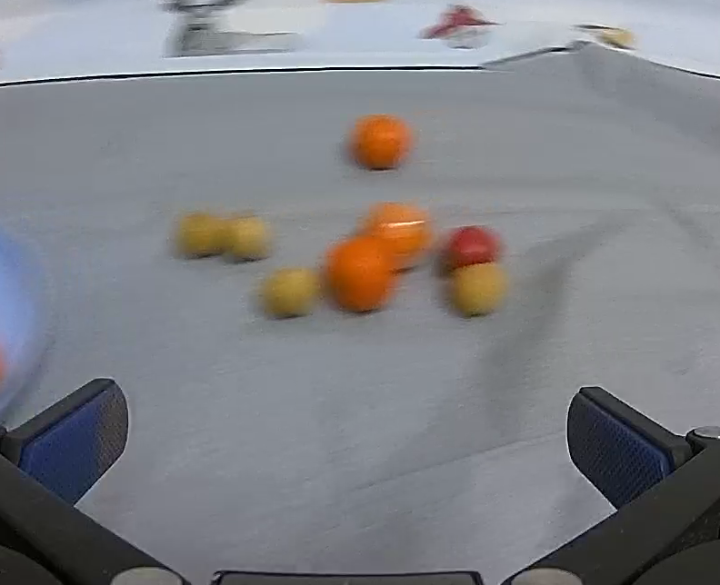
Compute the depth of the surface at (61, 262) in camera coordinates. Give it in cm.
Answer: 37.8
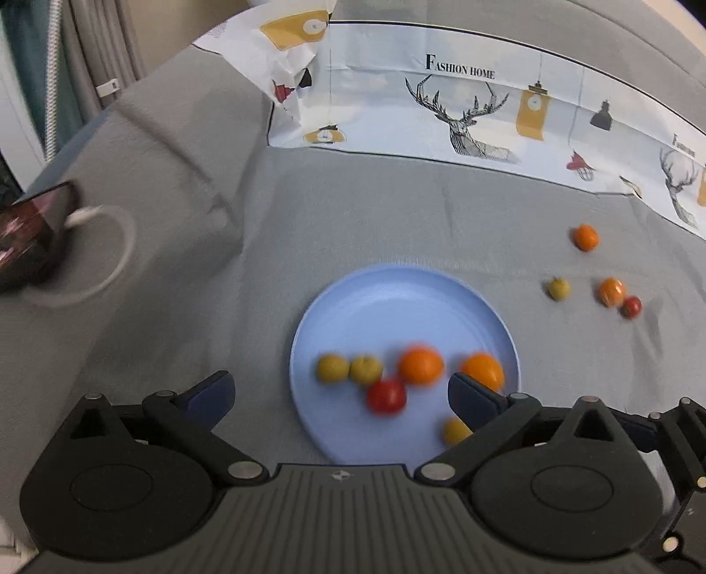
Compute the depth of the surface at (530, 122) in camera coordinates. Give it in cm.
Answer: 48.9
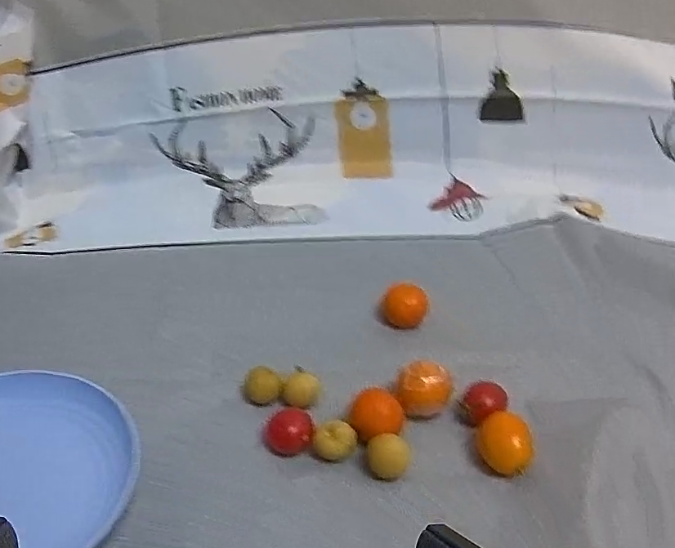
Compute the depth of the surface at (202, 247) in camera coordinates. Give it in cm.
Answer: 62.7
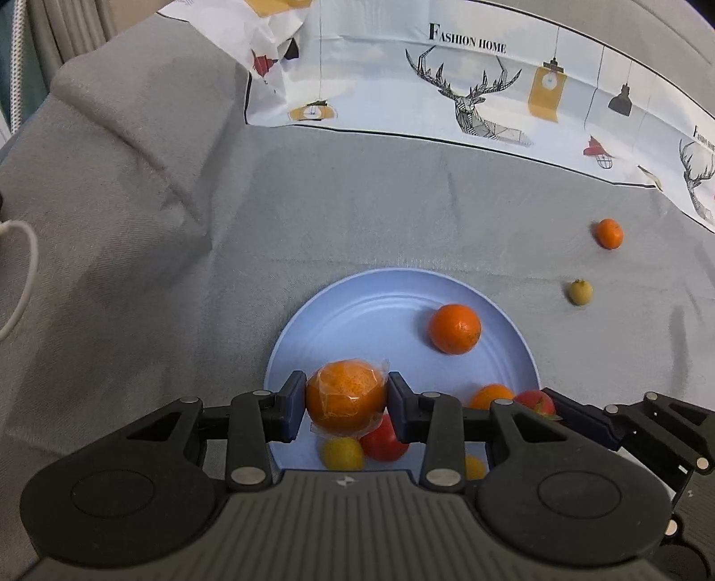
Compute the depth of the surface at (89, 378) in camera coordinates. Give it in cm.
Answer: 13.7
